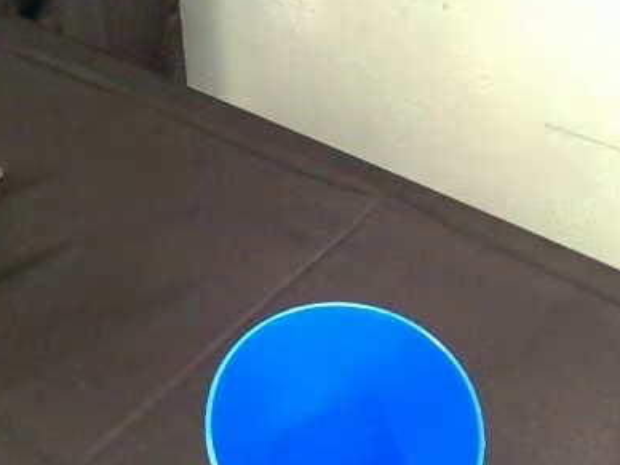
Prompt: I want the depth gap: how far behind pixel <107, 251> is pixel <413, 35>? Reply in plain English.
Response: Pixel <413, 35> is farther by 32.3 cm.

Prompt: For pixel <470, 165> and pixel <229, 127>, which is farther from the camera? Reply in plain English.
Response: pixel <470, 165>

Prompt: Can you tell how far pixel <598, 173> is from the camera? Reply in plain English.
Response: The depth is 70.3 cm.

